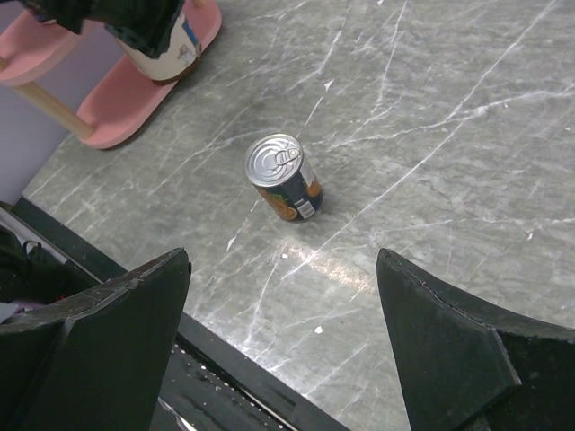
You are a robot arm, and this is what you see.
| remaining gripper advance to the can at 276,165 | 224 mm |
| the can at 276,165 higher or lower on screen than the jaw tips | higher |
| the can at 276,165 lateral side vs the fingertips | left |
